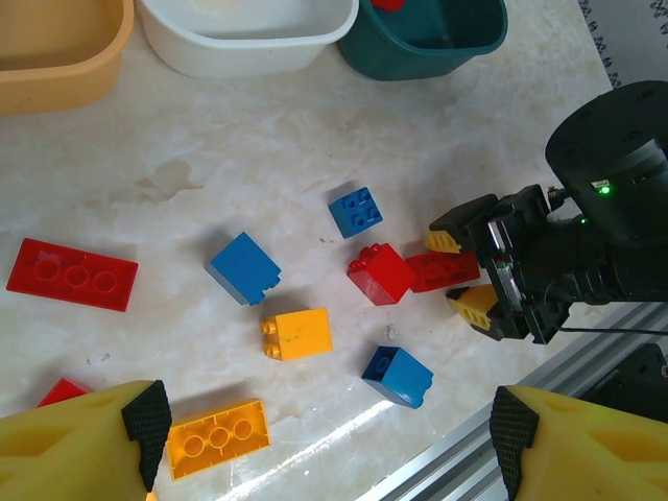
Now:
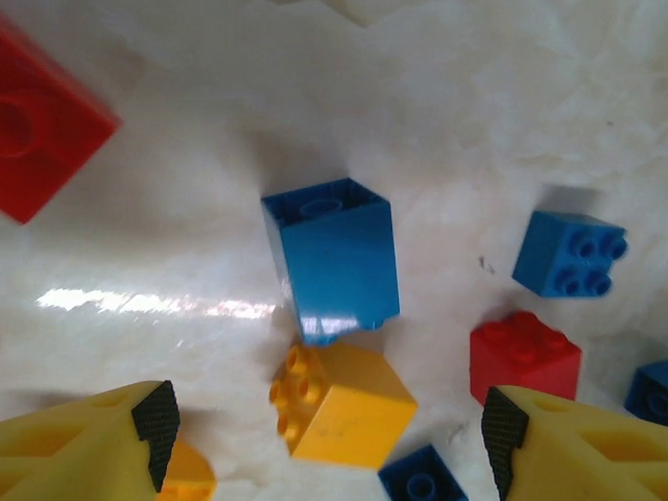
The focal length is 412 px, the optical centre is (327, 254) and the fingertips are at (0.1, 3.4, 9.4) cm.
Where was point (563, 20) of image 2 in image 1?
[276, 138]
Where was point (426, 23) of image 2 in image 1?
[224, 172]
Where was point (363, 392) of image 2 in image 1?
[293, 312]
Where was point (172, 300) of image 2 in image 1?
[196, 332]
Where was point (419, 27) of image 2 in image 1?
[223, 175]
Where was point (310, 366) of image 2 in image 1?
[266, 320]
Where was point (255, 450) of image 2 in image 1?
[281, 393]
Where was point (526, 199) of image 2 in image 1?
[320, 203]
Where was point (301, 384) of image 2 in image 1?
[268, 330]
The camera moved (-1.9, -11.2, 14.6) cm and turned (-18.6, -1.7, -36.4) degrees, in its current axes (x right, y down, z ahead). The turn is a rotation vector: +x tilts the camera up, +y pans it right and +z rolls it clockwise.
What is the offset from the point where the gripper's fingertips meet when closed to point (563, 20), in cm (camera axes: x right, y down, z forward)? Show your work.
Same point in image 1: (276, 138)
Lens distortion: small
Corrected for the turn = (276, 138) rotated by (18.6, 1.7, 36.4) degrees = (418, -23)
Parallax in x = 418 - 563 = -145 px
Pixels from centre = 418 - 327 = 91 px
Depth = (focal length · move right - pixels from centre · move ahead) / parallax = (412 · (-1.9) - 91 · 14.6) / (-145) = (-782.8 - 1328.6) / (-145) = -2111.4 / (-145) = 14.6 cm
Right of the camera ≈ 8.5 cm
Down from the camera ≈ -8.4 cm
Offset = (right, down, depth) - fingertips = (8.5, -8.4, 14.6) - (0.1, 3.4, 9.4) = (8.4, -11.8, 5.2) cm
Between the fingers? no
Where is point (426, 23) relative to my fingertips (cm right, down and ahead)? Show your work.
Same point in image 1: (224, 172)
Lens distortion: small
Corrected for the turn = (224, 172) rotated by (18.6, 1.7, 36.4) degrees = (346, -23)
Parallax in x = 346 - 426 = -80 px
Pixels from centre = 346 - 327 = 19 px
Depth = (focal length · move right - pixels from centre · move ahead) / parallax = (412 · (-1.9) - 19 · 14.6) / (-80) = (-782.8 - 277.4) / (-80) = -1060.2 / (-80) = 13.3 cm
Right of the camera = (x - centre x) · depth / focal length = (426 - 327) · 13.3 / 412 = 3.2 cm
Down from the camera = (y - centre y) · depth / focal length = (23 - 254) · 13.3 / 412 = -7.5 cm
Offset = (right, down, depth) - fingertips = (3.2, -7.5, 13.3) - (0.1, 3.4, 9.4) = (3.1, -10.9, 3.9) cm
Between the fingers? no
